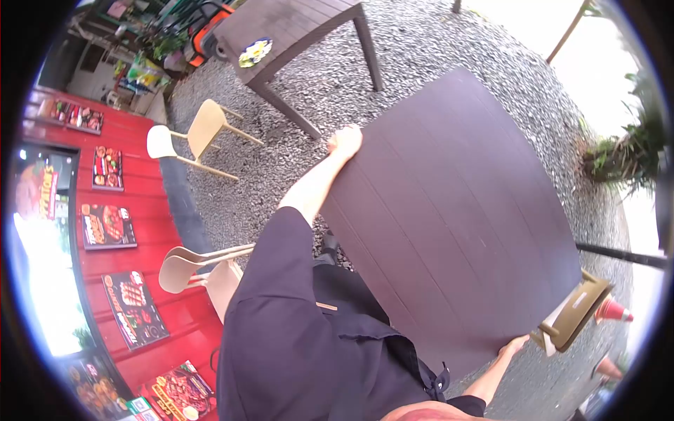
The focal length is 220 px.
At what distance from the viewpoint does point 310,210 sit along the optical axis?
36.6 centimetres

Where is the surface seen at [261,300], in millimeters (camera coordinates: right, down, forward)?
(-67, 78, 155)

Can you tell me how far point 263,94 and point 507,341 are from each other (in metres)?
1.30

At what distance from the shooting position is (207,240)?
5.241ft

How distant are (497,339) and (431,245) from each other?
0.39m

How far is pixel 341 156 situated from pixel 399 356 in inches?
16.40

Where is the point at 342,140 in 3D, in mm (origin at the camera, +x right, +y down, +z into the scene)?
(-3, -159, 519)

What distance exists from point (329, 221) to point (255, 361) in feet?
1.52

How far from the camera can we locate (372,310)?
0.68 meters

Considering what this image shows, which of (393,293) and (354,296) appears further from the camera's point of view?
(354,296)

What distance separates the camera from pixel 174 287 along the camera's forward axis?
84.4 cm

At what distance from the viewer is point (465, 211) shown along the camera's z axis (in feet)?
1.55

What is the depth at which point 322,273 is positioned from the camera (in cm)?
72.6

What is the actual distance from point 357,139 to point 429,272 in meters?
0.39

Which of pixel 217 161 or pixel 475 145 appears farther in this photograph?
pixel 217 161

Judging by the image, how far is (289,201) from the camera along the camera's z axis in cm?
34.4

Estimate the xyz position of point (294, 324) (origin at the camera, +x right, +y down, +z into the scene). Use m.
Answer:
(-0.040, 0.098, 0.154)

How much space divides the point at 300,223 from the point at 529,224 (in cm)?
59.3

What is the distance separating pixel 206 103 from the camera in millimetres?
1170

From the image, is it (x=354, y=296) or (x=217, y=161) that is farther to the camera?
(x=217, y=161)

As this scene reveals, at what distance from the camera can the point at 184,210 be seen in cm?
158.1
